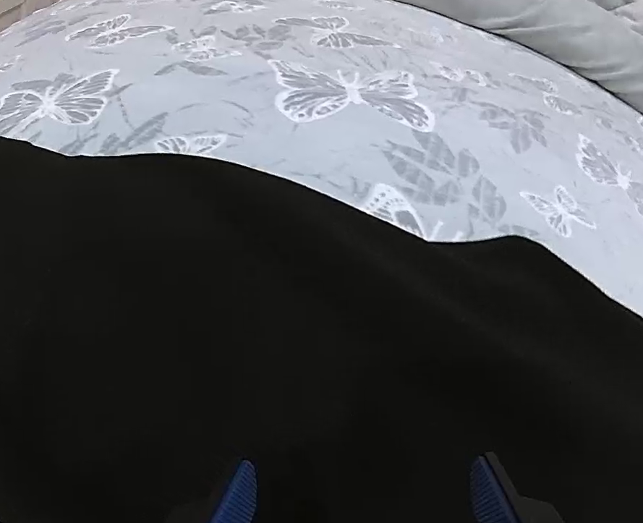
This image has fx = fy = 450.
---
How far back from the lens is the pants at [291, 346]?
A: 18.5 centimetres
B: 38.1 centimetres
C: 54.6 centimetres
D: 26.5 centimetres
A
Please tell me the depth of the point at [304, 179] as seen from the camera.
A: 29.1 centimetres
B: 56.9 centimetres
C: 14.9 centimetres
A
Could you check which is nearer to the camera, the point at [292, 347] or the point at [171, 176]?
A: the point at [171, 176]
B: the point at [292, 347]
B
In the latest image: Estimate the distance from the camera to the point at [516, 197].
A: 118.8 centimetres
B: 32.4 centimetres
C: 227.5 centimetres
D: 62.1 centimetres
B
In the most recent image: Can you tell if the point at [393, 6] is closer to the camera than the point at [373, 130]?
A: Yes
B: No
B
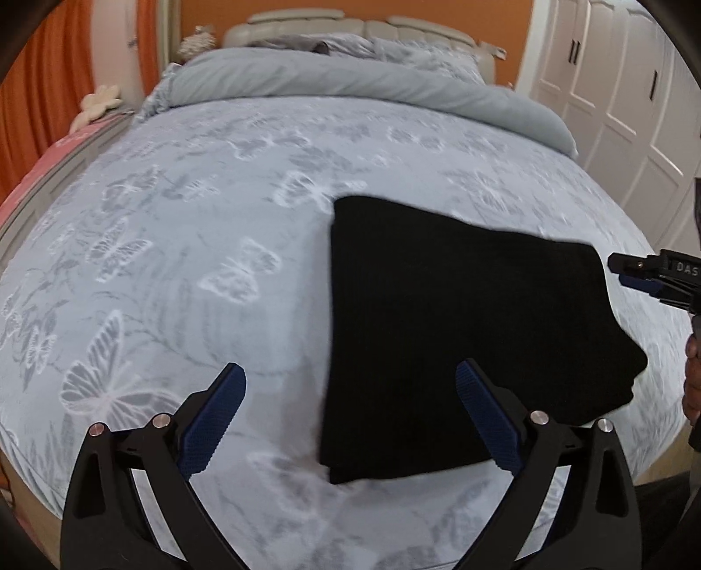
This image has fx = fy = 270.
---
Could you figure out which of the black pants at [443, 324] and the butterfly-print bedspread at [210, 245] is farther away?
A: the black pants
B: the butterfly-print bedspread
B
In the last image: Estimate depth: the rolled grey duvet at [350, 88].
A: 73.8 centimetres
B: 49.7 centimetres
A
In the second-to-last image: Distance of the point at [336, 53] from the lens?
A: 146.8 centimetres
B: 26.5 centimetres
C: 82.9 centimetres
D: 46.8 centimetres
D
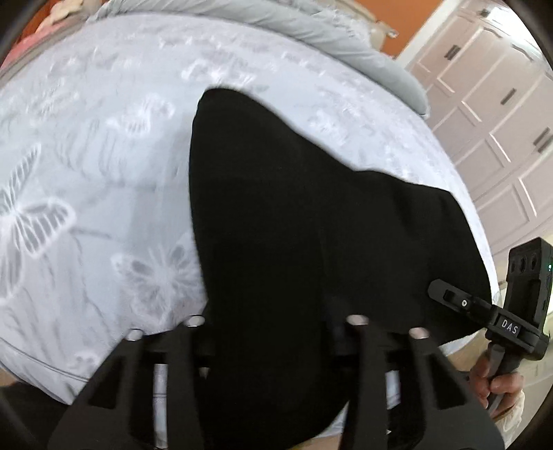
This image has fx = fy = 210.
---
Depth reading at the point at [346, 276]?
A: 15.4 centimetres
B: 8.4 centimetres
A
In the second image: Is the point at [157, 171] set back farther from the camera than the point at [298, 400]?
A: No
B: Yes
B
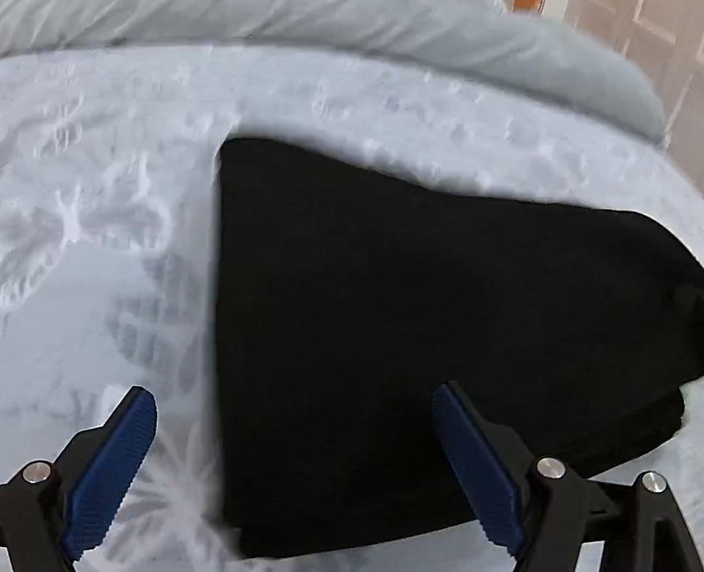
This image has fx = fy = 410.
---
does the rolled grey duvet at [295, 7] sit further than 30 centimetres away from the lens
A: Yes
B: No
A
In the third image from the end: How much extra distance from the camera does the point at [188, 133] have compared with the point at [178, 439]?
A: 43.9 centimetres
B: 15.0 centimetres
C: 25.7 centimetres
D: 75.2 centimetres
A
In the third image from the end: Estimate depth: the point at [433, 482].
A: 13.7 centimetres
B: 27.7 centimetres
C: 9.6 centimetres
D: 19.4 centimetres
A
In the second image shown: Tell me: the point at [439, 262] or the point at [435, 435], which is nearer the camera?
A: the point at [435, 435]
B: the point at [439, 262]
A
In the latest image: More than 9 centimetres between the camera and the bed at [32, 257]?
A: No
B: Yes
B
